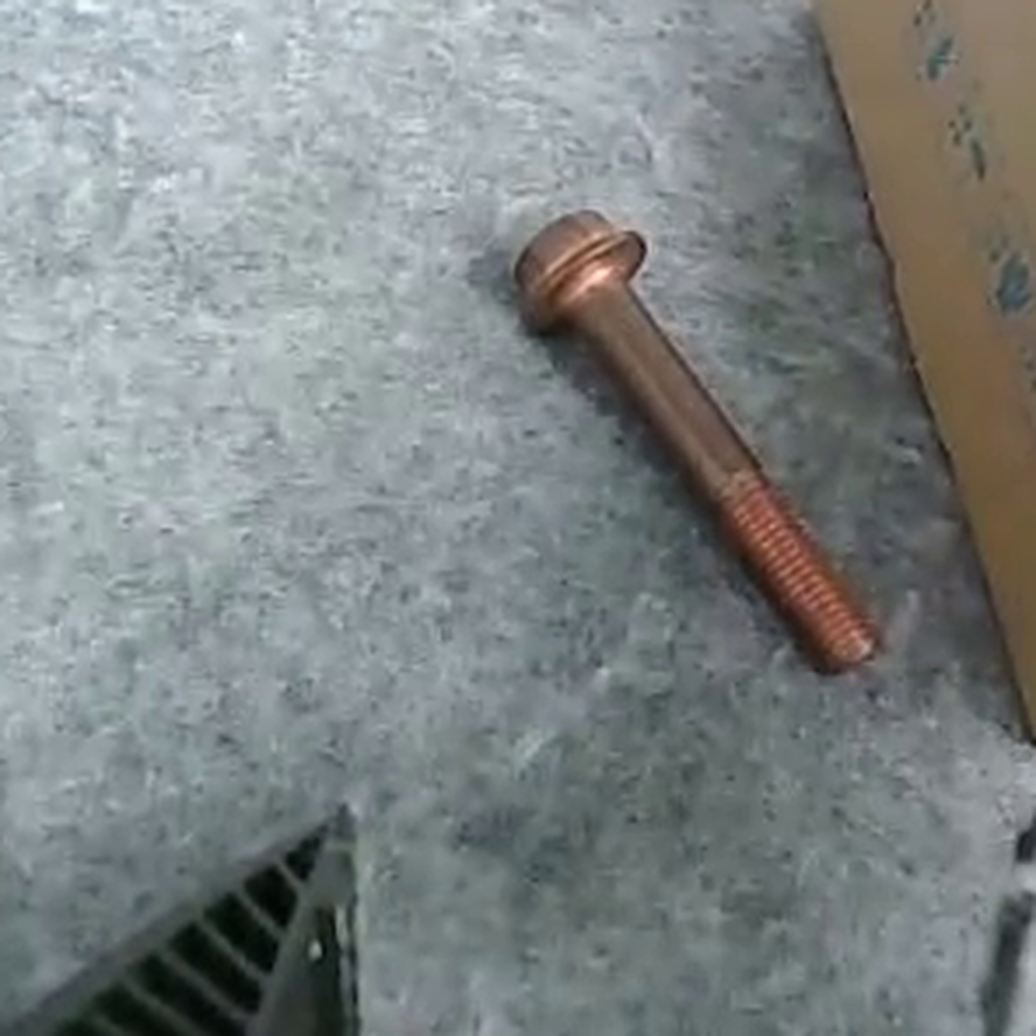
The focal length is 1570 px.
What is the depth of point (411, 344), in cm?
23.8
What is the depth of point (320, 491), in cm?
21.9
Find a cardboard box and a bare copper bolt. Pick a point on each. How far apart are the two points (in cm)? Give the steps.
Cardboard box: pixel (1013, 299), depth ≈ 23.4 cm
Bare copper bolt: pixel (698, 442), depth ≈ 22.9 cm
Gap in the image plane ≈ 5.2 cm
Depth gap = 23.4 − 22.9 = 0.5 cm
Total distance = √(gap in the image plane² + depth gap²) = √(5.2² + 0.5²) = 5.2 cm
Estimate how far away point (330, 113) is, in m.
0.261
